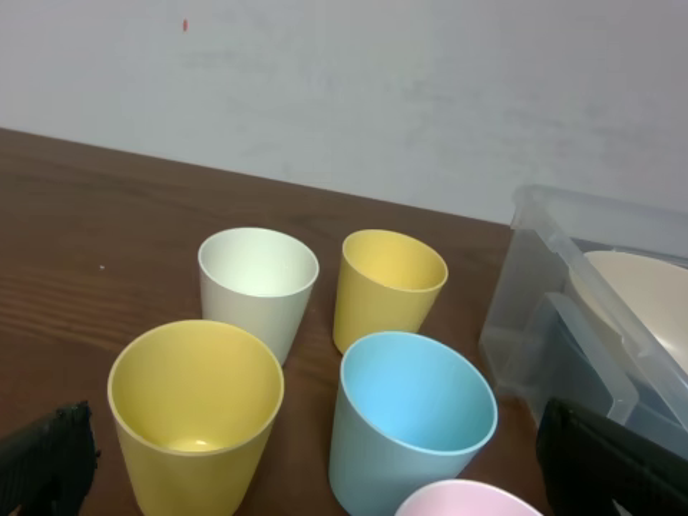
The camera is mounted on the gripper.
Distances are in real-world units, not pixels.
The distance separating point (440, 228) and point (303, 291) is roughly 0.339 m.
The distance separating point (536, 37) and point (294, 473) is roughly 0.482 m.
The distance separating point (333, 78) and point (56, 164) is roughly 0.338 m.
The depth of point (536, 37) is 0.500 m.
Of point (333, 78) and point (294, 473), the shallower in depth is point (294, 473).
From where the picture was taken, point (627, 102) is about 0.533 m away.
The range from the camera to point (56, 164) is 0.520 m.
In camera coordinates, point (303, 291) has a depth of 0.278 m.
